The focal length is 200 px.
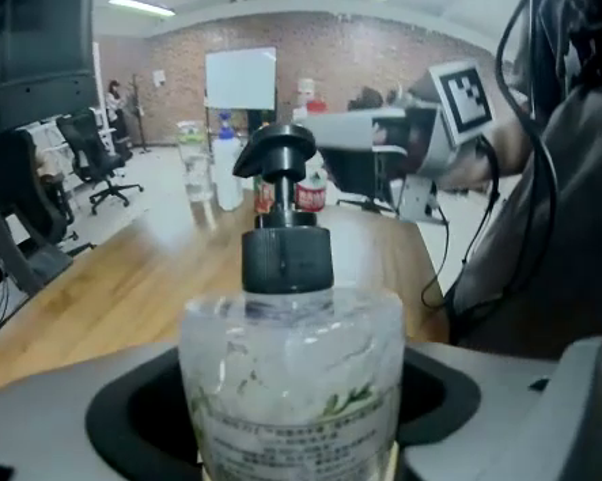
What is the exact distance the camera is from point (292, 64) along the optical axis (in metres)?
3.06

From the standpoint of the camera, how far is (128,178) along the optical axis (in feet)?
8.42

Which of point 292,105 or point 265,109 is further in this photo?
point 292,105

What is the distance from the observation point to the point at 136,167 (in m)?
2.98

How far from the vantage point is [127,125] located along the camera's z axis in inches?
139.76

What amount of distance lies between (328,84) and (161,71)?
3.78 metres

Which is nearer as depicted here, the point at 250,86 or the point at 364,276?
the point at 364,276

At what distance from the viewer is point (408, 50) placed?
265.0cm

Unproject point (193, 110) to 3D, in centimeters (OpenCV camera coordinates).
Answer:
(-234.4, -284.6, 369.3)

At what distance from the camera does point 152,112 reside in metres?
3.73

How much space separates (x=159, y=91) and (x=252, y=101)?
270.5cm

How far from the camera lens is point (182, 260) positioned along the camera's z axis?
0.32 m

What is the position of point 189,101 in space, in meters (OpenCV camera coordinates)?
(-2.423, -3.044, 3.581)

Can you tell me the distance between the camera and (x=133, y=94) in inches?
128.51

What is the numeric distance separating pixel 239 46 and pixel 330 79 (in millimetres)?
1916

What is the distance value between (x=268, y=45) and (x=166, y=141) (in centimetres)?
321.8

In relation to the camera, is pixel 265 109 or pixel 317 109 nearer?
pixel 317 109
